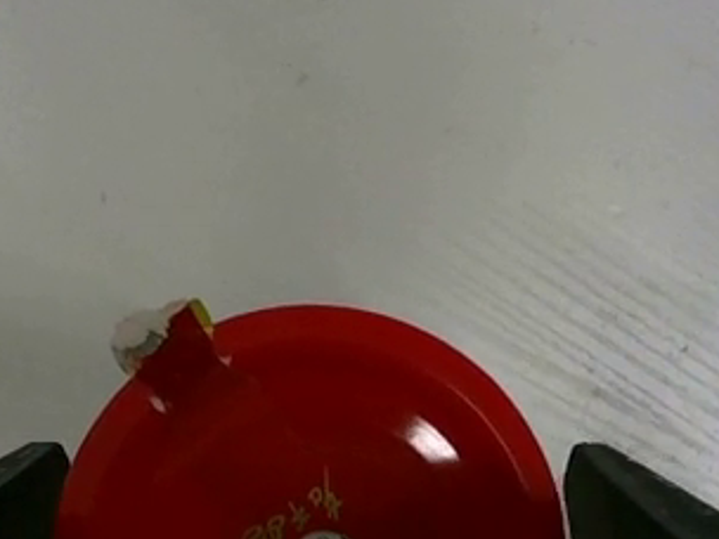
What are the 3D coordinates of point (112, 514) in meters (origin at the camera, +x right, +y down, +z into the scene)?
(-0.033, 0.032, 0.118)

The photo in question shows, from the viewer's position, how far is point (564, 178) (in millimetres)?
262

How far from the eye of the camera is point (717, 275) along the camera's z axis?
26.2cm

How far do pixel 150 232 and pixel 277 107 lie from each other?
49 millimetres

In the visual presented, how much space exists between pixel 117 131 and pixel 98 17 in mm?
31

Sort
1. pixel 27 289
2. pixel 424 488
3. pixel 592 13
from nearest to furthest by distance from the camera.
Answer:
pixel 424 488 < pixel 27 289 < pixel 592 13

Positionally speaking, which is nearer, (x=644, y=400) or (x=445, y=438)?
(x=445, y=438)

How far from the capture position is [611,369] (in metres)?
0.257

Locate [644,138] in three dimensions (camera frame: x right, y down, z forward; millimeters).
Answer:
(80, -36, 265)

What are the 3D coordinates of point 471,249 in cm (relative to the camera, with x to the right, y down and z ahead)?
(3.1, -0.5, 25.7)

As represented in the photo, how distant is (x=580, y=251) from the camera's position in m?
0.260

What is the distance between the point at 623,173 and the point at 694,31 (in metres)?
0.046

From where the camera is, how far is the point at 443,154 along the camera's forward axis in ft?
0.851

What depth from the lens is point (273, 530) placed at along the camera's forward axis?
0.389ft

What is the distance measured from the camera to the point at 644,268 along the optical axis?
10.27 inches

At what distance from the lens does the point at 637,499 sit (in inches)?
4.54

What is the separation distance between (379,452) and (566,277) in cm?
15.0

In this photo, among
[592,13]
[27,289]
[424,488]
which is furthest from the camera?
[592,13]

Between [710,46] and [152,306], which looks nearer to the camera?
[152,306]

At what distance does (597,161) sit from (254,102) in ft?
0.317

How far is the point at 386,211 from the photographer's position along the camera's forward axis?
10.10 inches

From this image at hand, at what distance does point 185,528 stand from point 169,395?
0.018m

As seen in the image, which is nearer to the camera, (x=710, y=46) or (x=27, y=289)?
(x=27, y=289)
